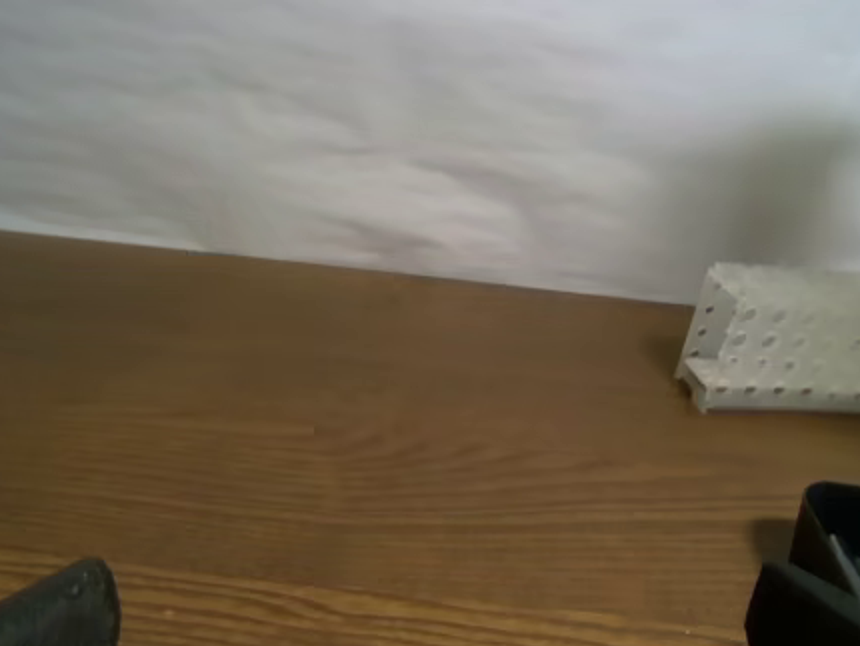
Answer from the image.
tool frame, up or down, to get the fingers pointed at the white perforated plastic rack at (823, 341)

In the gripper frame, the vertical direction toward the white perforated plastic rack at (823, 341) is down.

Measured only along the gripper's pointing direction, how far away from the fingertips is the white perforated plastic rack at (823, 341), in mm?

Still 338 millimetres.

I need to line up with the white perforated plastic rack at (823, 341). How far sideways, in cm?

26.0 centimetres to the right to line up with the white perforated plastic rack at (823, 341).

